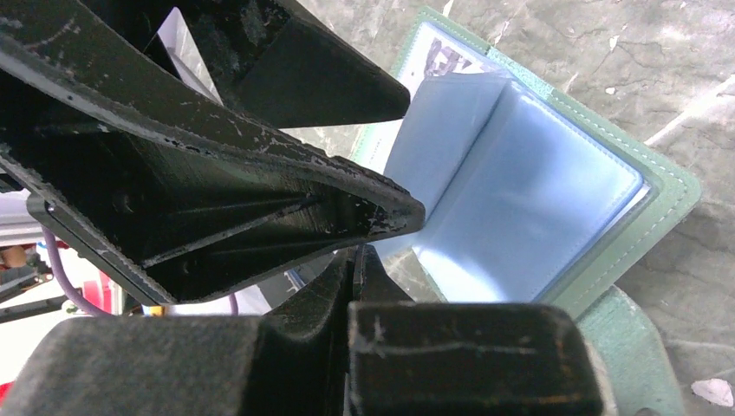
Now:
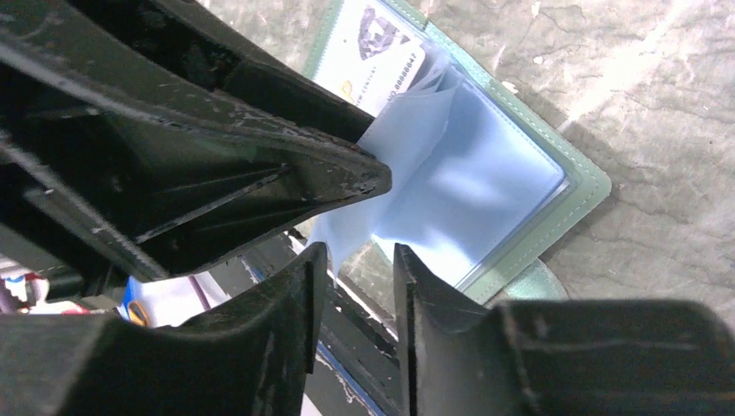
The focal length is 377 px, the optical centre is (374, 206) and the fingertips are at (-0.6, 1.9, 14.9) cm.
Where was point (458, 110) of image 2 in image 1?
[520, 124]
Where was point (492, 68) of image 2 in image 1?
[563, 90]
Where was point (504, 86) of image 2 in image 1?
[574, 101]
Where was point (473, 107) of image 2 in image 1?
[536, 119]
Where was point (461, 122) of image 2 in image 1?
[525, 141]
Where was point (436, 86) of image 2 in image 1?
[492, 100]
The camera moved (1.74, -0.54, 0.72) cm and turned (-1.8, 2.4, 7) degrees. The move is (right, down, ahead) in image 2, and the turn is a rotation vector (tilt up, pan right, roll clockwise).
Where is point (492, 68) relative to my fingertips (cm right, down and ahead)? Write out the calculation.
In image 1: (563, 90)
Lens distortion: small
Without the rotation = (563, 90) rotated by (1.8, -2.4, -7) degrees = (530, 58)
Shift in x = 530 - 492 = 38 px
Pixels from centre = 530 - 374 = 156 px
Depth = (focal length · move right - pixels from centre · move ahead) / shift = (377 · 1.74 - 156 · 0.72) / 38 = (655.98 - 112.32) / 38 = 543.66 / 38 = 14.3 cm
Right of the camera = (x - centre x) · depth / focal length = (492 - 374) · 14.3 / 377 = 4.5 cm
Down from the camera = (y - centre y) · depth / focal length = (68 - 206) · 14.3 / 377 = -5.2 cm
Offset = (right, down, depth) - fingertips = (4.5, -5.2, 14.3) - (-0.6, 1.9, 14.9) = (5.1, -7.1, -0.6) cm
Between the fingers? no
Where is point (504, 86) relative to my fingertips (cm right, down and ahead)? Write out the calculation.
In image 1: (574, 101)
Lens distortion: small
Without the rotation = (574, 101) rotated by (1.8, -2.4, -7) degrees = (541, 68)
Shift in x = 541 - 504 = 37 px
Pixels from centre = 541 - 374 = 167 px
Depth = (focal length · move right - pixels from centre · move ahead) / shift = (377 · 1.74 - 167 · 0.72) / 37 = (655.98 - 120.24) / 37 = 535.74 / 37 = 14.5 cm
Right of the camera = (x - centre x) · depth / focal length = (504 - 374) · 14.5 / 377 = 5.0 cm
Down from the camera = (y - centre y) · depth / focal length = (86 - 206) · 14.5 / 377 = -4.6 cm
Offset = (right, down, depth) - fingertips = (5.0, -4.6, 14.5) - (-0.6, 1.9, 14.9) = (5.6, -6.5, -0.4) cm
Between the fingers? no
